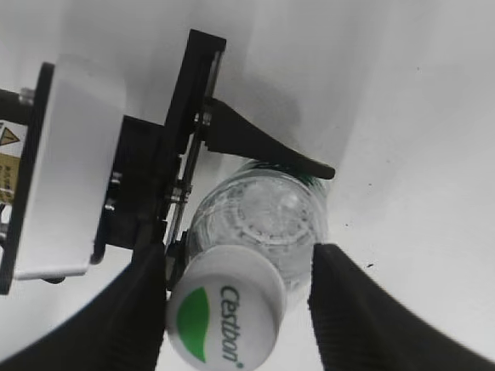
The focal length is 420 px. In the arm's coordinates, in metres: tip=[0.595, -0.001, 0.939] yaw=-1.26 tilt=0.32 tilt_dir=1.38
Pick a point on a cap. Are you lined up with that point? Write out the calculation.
Cap: at (235, 327)
Spot straight below the gripper: (240, 276)
Offset right in the image ≈ 0.004 m
Offset up in the image ≈ -0.004 m
Image right, in the arm's axes = (cos(yaw), sin(yaw)) = (cos(-1.26), sin(-1.26)) = (0.306, -0.952)
Image up, in the arm's axes = (-sin(yaw), cos(yaw)) = (0.952, 0.306)
Move = offset right · image right + offset up · image up = 0.004 · (0.306, -0.952) + (-0.004) · (0.952, 0.306) = (-0.003, -0.005) m
New position = tip + move = (0.595, -0.001) + (-0.003, -0.005) = (0.592, -0.006) m
Distance to move = √((-0.003)² + (-0.005)²) = 0.006 m
Lined up (within 0.02 m)? 0.006 < 0.02, so yes
